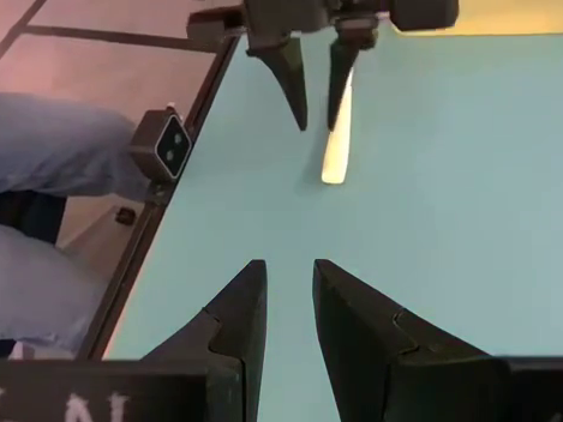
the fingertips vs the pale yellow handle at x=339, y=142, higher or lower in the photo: lower
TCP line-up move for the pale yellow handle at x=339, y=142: 5.5 cm right, then 0.0 cm up
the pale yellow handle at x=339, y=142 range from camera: 32.3 cm
